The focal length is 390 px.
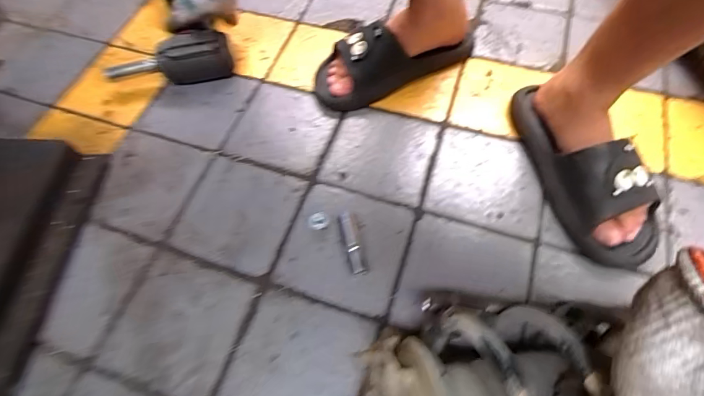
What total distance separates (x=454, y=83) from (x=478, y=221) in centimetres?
24.6

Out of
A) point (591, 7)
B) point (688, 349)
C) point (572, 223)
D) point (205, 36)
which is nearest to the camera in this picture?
point (688, 349)

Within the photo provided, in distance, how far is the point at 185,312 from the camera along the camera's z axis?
0.480 metres

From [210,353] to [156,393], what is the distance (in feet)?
0.227

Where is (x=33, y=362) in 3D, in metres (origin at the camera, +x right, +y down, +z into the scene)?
(-0.384, 0.198, 0.467)

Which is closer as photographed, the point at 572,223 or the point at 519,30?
the point at 572,223

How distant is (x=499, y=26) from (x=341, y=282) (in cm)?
53.1

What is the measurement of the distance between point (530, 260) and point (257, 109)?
17.78 inches

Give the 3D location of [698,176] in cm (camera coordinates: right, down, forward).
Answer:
(47.6, -2.9, 53.4)

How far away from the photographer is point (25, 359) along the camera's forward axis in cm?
47.8

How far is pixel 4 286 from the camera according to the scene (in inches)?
19.25

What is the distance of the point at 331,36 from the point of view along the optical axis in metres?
0.692

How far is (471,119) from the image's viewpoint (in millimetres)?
592

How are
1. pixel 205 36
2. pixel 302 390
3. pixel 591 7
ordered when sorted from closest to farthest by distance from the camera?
pixel 302 390, pixel 205 36, pixel 591 7

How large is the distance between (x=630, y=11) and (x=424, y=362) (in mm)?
389

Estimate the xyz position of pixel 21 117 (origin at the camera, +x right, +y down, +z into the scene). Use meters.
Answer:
(-0.601, -0.146, 0.706)

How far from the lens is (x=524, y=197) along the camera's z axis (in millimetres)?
525

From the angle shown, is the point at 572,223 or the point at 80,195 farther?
the point at 80,195

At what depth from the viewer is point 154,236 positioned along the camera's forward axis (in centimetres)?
53.1

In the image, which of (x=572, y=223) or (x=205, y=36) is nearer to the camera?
(x=572, y=223)

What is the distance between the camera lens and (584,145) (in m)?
0.480

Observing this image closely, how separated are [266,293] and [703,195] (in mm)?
585

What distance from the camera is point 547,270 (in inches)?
18.81
